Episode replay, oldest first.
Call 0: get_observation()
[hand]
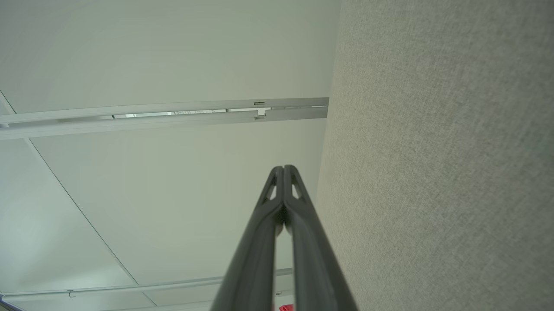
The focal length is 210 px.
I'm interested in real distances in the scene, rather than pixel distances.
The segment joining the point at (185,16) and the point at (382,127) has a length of 54.9 cm.
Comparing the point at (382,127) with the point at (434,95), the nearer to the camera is the point at (434,95).
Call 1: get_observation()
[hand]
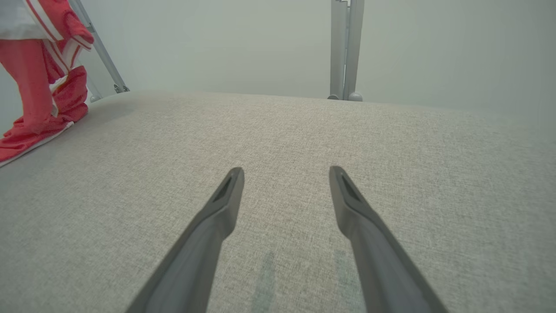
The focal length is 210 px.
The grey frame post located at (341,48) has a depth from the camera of 51.9 cm.
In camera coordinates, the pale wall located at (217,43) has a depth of 62.7 cm.
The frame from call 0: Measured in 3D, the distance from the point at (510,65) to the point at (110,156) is 85.7 cm.
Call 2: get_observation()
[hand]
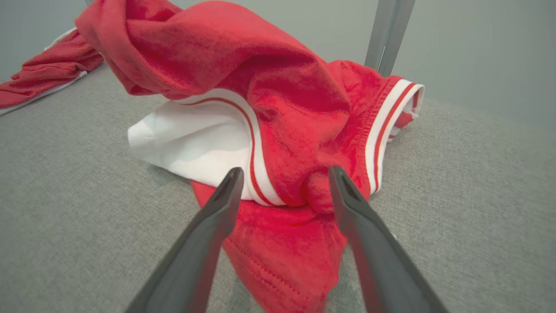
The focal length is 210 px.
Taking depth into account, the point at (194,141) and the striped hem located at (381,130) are 13.8 cm apart.
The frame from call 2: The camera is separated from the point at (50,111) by 26.3 cm.
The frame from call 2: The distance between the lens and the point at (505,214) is 14.3 cm.
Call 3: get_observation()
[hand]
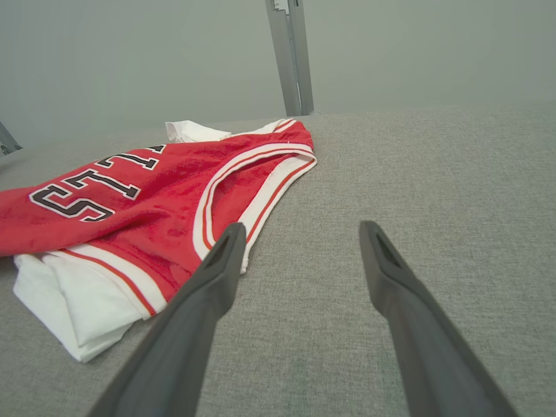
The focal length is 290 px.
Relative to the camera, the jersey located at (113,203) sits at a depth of 26.2 cm.
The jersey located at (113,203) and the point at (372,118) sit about 29.7 cm from each other.
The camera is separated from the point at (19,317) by 21.3 cm.
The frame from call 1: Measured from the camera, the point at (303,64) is 57.8 cm away.
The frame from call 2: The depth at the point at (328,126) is 13.7 cm.
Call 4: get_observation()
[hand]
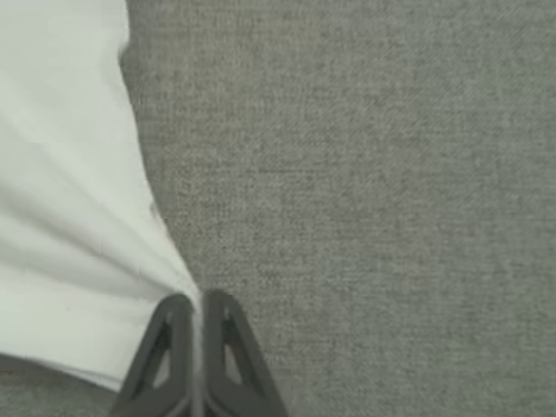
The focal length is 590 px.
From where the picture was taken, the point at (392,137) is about 13.8 cm away.
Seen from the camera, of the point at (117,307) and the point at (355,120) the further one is the point at (355,120).
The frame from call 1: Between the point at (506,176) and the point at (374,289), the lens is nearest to the point at (374,289).
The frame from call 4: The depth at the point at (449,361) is 12.4 cm.
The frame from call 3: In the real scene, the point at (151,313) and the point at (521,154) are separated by 33.4 cm, point to point.
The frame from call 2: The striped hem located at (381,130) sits 15.8 cm from the camera.
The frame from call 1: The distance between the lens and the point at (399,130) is 23.4 cm.
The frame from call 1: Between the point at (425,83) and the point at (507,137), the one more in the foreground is the point at (507,137).
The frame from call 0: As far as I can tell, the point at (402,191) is 18.8 cm from the camera.
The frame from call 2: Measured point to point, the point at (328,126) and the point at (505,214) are 14.2 cm apart.
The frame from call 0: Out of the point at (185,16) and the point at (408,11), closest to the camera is the point at (408,11).
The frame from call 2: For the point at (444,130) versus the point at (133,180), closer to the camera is the point at (133,180).
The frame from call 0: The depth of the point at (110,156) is 66.3 cm.
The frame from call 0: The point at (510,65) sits 10.3 cm from the camera.
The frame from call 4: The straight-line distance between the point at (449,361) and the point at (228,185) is 5.8 cm.
